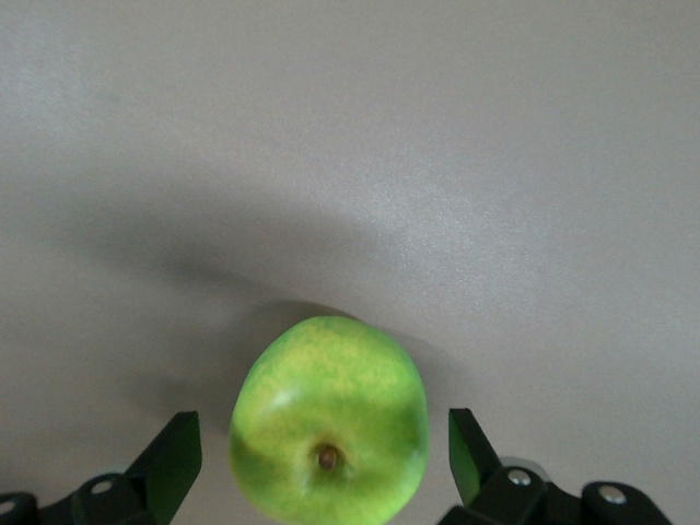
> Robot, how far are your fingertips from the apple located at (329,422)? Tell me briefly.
The apple located at (329,422) lies roughly 2.0 cm from the fingertips.
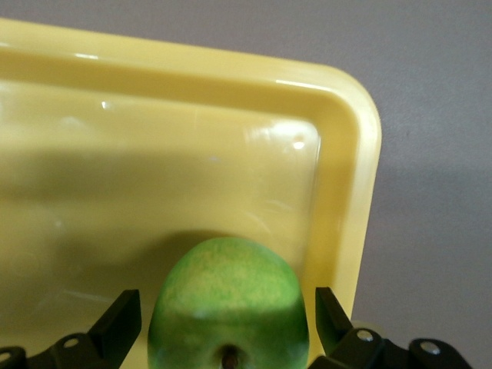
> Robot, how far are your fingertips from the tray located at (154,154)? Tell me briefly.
The tray located at (154,154) lies roughly 9.0 cm from the fingertips.
